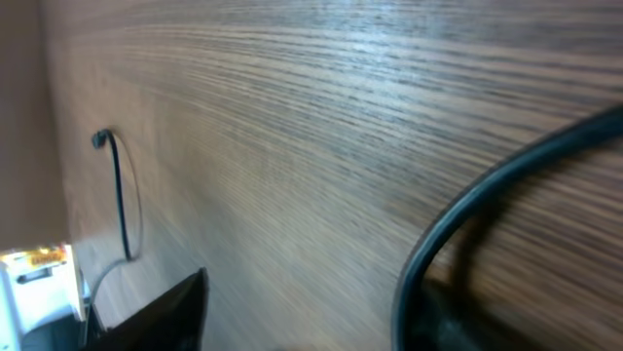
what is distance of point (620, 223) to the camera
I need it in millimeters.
61 mm, roughly.
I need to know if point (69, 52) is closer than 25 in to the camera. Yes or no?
yes
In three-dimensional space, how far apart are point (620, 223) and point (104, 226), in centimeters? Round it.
Straight line: 52 cm.
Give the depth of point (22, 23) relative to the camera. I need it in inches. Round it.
Roughly 25 in from the viewpoint.
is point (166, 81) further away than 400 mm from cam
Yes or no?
no
